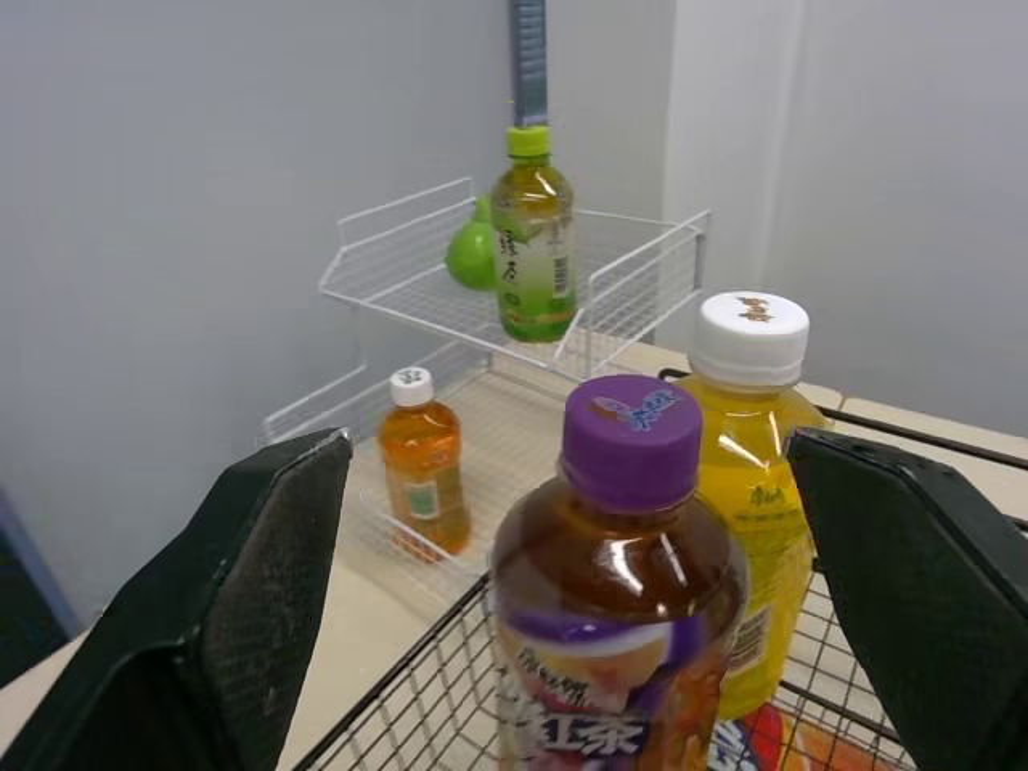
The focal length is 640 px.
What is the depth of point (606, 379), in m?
0.148
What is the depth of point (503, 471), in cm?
59.3
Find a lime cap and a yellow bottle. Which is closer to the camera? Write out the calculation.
Lime cap: at (526, 140), depth ≈ 42.7 cm
Yellow bottle: at (747, 349), depth ≈ 17.2 cm
Compare the depths: 17.2 < 42.7
Closer to the camera: yellow bottle
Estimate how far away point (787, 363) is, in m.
0.173
